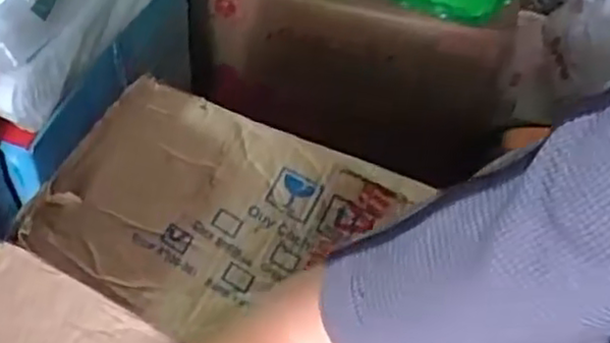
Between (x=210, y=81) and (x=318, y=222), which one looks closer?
(x=318, y=222)

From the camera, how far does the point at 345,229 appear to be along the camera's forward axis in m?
0.51

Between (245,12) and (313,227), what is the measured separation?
360 millimetres

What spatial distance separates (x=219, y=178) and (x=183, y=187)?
0.097 ft

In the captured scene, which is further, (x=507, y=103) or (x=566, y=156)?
(x=507, y=103)

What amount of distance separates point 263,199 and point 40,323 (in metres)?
0.18

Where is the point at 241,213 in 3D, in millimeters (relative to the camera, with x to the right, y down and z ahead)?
(-46, 30, 492)

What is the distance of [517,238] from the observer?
27.5 centimetres

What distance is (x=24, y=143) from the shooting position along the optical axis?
524mm

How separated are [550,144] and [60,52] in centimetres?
37.4

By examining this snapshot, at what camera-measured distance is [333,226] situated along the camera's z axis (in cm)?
51.0

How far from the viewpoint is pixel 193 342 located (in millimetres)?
419

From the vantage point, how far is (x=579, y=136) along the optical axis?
0.27 m

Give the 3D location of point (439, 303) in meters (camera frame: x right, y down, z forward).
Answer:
(0.051, 0.052, 0.291)

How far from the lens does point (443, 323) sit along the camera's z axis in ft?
0.96

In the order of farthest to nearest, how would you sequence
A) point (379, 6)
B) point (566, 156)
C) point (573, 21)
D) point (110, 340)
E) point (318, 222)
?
point (573, 21) → point (379, 6) → point (318, 222) → point (110, 340) → point (566, 156)

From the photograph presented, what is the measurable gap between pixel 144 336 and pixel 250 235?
10.8cm

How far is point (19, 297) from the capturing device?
1.375 feet

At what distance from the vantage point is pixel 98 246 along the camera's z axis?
1.413ft

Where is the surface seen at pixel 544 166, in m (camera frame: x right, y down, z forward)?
(0.083, -0.002, 0.274)

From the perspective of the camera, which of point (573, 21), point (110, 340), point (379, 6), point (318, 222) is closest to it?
point (110, 340)

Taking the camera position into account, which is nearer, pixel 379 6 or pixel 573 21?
pixel 379 6

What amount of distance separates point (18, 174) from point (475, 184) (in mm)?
379
